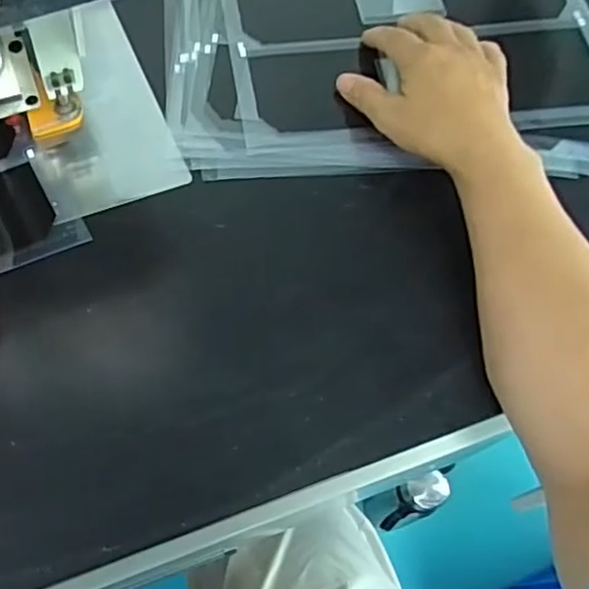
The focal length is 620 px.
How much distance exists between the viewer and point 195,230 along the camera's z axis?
1.425 ft

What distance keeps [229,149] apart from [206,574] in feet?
1.426

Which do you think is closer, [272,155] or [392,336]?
[392,336]

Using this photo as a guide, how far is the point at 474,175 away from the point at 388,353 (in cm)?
11.9

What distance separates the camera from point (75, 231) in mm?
410

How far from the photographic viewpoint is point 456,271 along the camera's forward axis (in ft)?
1.453

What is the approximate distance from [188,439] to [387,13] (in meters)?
0.386

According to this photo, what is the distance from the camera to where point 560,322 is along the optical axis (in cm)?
37.4

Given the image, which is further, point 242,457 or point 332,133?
point 332,133

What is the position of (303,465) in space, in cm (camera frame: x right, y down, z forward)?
(0.3, 10.2, 36.9)

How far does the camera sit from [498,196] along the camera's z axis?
0.410 meters

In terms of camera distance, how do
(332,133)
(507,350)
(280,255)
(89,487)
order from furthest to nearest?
(332,133) > (280,255) > (507,350) > (89,487)

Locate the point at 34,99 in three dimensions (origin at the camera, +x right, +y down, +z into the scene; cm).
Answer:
(-19.0, -14.1, 43.5)

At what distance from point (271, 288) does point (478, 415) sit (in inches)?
5.77

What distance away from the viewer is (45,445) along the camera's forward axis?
350 millimetres

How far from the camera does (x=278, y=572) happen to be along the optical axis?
1.938 feet

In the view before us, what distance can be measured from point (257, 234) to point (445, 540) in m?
0.849

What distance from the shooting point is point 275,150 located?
18.58 inches

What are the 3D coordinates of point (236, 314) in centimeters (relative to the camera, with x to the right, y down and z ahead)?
(-4.0, 1.4, 40.8)

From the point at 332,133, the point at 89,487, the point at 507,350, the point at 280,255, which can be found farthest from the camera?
the point at 332,133

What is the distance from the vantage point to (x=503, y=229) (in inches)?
16.03

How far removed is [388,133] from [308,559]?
390 millimetres

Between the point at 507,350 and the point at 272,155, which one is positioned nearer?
the point at 507,350
